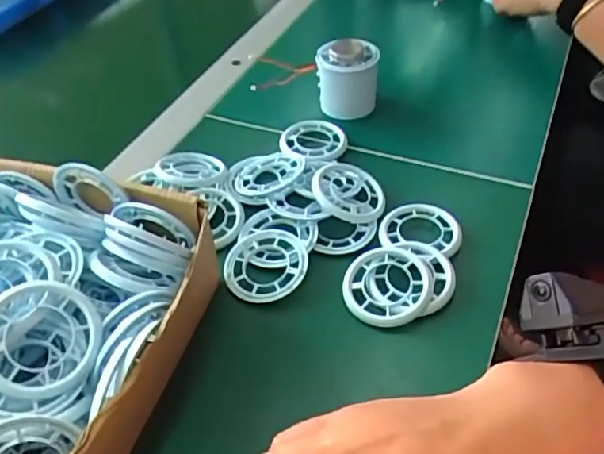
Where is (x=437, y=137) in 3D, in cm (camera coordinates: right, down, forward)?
(16.0, -10.5, 67.8)

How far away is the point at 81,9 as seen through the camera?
0.833 meters

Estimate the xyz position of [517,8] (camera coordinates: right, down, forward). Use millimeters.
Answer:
(226, -229, 606)

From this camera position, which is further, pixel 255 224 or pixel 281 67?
pixel 281 67

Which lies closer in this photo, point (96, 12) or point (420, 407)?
point (420, 407)

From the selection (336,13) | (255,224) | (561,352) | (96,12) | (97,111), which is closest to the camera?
(561,352)

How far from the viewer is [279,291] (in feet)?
1.249

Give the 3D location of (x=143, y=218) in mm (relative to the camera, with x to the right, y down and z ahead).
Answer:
(-97, -5, 354)

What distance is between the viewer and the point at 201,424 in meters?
0.347

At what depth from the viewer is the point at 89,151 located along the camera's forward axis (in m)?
1.118

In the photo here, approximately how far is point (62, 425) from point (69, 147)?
0.919 m

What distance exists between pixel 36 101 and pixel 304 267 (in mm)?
766

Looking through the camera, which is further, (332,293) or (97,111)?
(97,111)

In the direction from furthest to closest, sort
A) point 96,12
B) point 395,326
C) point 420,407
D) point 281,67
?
point 96,12
point 281,67
point 395,326
point 420,407

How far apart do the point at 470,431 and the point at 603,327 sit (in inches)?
3.68

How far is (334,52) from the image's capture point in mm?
496

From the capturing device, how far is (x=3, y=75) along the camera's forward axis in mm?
920

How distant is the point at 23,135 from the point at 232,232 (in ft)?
2.543

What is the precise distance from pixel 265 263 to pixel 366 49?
22.0 centimetres

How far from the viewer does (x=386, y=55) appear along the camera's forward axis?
492mm

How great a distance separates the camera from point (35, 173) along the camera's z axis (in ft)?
1.260

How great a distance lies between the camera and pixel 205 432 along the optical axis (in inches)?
13.56

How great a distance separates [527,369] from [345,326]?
0.365ft
